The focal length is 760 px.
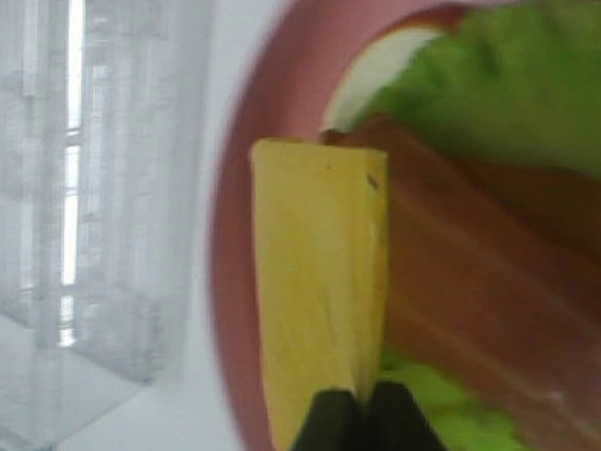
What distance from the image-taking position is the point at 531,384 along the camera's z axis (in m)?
0.155

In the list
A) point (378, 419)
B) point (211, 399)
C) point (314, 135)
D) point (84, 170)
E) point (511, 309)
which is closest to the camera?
point (378, 419)

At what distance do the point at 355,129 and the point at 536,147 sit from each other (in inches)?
1.69

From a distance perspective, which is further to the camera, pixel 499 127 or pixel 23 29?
pixel 23 29

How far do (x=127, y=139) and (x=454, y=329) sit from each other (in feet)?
0.511

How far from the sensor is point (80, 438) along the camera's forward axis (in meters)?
0.323

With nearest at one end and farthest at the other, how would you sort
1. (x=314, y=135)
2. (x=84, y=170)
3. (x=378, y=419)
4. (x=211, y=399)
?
1. (x=378, y=419)
2. (x=314, y=135)
3. (x=211, y=399)
4. (x=84, y=170)

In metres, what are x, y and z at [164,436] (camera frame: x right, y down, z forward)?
(-0.051, 0.079, 0.289)

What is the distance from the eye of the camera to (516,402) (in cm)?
16.0

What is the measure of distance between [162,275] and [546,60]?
0.165 m

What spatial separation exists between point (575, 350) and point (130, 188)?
17.7cm

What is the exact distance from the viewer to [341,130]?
18.6 centimetres

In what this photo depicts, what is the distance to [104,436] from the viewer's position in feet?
1.022

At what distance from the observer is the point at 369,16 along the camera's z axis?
0.190m

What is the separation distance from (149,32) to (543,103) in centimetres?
15.1

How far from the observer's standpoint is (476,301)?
157 millimetres

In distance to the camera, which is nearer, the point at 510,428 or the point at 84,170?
the point at 510,428

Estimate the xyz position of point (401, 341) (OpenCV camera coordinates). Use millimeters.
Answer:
(23, 26, 172)

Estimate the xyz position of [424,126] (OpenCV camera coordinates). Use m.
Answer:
(0.028, -0.022, 0.171)

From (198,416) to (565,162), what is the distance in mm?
172

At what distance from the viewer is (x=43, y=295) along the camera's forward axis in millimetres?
318

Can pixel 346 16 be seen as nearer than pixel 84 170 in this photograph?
Yes

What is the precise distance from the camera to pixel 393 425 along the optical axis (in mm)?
101
